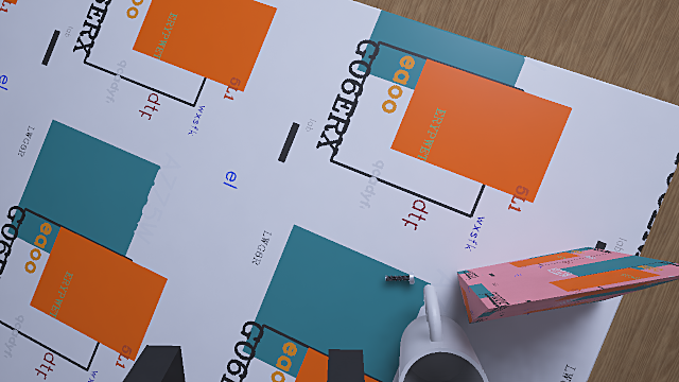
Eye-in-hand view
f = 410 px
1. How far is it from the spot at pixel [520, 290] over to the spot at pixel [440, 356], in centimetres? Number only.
15.2
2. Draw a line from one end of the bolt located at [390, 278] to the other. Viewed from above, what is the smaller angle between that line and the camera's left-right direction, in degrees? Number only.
3
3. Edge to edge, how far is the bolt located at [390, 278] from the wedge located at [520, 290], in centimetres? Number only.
4.1
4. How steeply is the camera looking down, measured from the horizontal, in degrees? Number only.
80
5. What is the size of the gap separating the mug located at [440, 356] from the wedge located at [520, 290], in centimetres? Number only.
0.8
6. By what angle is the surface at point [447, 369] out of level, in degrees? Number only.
0
